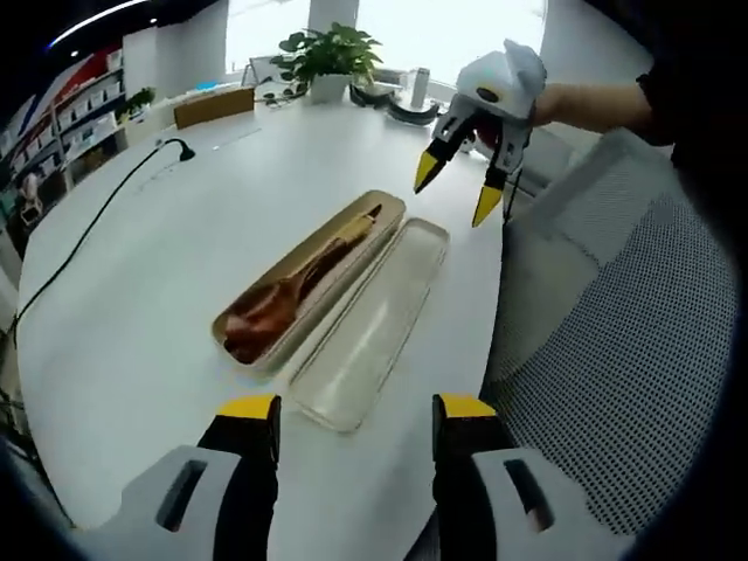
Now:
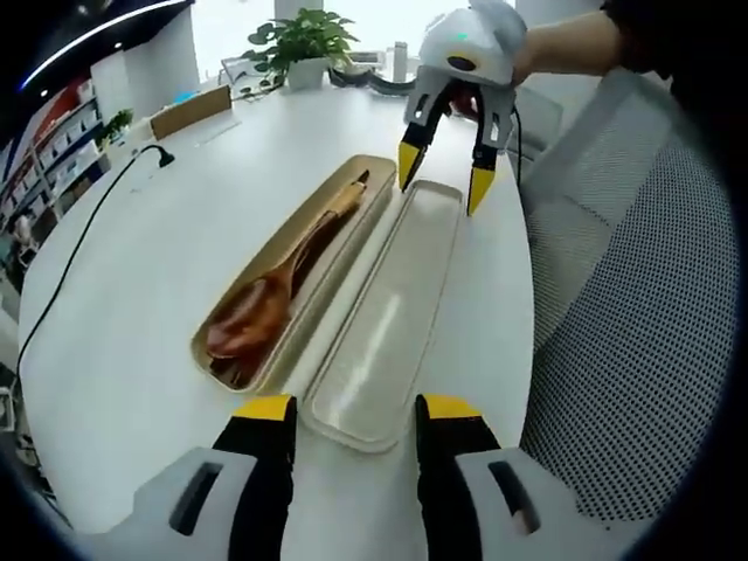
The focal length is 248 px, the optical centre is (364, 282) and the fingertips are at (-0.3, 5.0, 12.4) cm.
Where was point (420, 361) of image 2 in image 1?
[394, 362]
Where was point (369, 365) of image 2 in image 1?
[352, 360]
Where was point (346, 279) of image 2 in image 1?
[344, 294]
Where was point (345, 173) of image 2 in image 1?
[358, 206]
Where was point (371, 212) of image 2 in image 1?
[376, 242]
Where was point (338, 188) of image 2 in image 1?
[350, 219]
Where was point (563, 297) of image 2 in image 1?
[546, 321]
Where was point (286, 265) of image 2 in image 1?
[298, 276]
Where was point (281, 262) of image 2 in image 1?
[294, 273]
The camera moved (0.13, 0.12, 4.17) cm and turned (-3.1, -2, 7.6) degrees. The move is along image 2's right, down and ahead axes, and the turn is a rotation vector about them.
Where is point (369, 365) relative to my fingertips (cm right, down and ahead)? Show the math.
Same point in image 1: (352, 360)
Lens distortion: small
With the camera's turn undone = (352, 360) rotated by (3.1, 2, -7.6) degrees = (370, 346)
Disparity in y = 346 − 365 = -19 px
Pixels from centre = 346 − 282 = 64 px
Depth = (focal length × move down − pixels from centre × move ahead) ÷ disparity = (248 × 0.12 − 64 × 4.17) ÷ (-19) = (29.76 − 266.88) ÷ (-19) = -237.12 ÷ (-19) = 12.5 cm
Right of the camera ≈ 0.3 cm
Down from the camera ≈ 4.4 cm
From the fingertips = (right, down, depth) − fingertips = (0.3, 4.4, 12.5) − (-0.3, 5.0, 12.4) = (0.6, -0.6, 0.1) cm
Would the fingertips close on that exact spot? yes
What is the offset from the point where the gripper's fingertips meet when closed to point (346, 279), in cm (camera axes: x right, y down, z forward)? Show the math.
Same point in image 1: (344, 294)
Lens distortion: small
With the camera's turn undone = (344, 294) rotated by (3.1, 2, -7.6) degrees = (354, 283)
Disparity in x = 354 − 346 = 8 px, too small to triangulate
Depth ≈ 16.9 cm
Right of the camera = (x − centre x) × depth ÷ focal length = (346 − 364) × 16.9 ÷ 248 = -1.2 cm
Down from the camera = (y − centre y) × depth ÷ focal length = (279 − 282) × 16.9 ÷ 248 = -0.2 cm
From the fingertips = (right, down, depth) − fingertips = (-1.2, -0.2, 16.9) − (-0.3, 5.0, 12.4) = (-0.9, -5.2, 4.5) cm
Would the fingertips close on that exact spot? no
